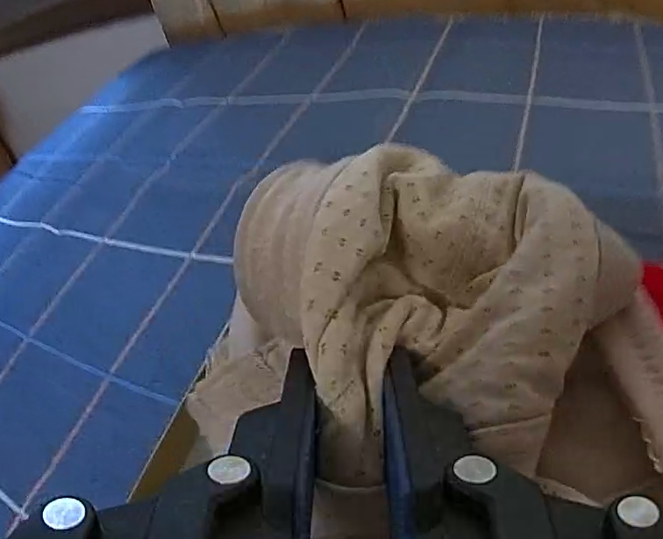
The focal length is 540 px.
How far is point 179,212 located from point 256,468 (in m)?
0.304

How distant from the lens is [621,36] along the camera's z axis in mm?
373

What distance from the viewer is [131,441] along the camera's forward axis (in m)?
0.240

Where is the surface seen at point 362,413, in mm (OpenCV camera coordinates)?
(6, 27, 100)

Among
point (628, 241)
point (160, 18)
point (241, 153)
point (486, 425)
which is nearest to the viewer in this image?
point (486, 425)

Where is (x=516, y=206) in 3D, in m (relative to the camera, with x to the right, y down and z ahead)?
(0.041, -0.014, 0.115)

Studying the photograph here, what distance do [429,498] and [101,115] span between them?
1.875 feet

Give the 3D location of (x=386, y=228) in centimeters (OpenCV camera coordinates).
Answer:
(1.1, -0.8, 11.2)

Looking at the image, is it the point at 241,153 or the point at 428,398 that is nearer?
the point at 428,398

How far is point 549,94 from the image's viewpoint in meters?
0.345

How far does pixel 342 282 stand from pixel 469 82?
0.326m

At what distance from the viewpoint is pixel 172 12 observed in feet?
1.975

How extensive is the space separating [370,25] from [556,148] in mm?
276

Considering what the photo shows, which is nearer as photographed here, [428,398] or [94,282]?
[428,398]

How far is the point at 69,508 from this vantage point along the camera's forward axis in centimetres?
6.7

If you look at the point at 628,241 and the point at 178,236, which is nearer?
the point at 628,241

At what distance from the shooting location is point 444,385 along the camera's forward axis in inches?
3.95

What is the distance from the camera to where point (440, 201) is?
11.6 cm

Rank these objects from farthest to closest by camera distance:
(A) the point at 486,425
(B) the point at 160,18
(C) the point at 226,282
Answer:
1. (B) the point at 160,18
2. (C) the point at 226,282
3. (A) the point at 486,425

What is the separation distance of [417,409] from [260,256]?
0.050 m

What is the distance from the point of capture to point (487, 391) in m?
0.099

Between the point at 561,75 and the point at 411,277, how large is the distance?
1.048 feet

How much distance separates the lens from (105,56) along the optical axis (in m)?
0.755
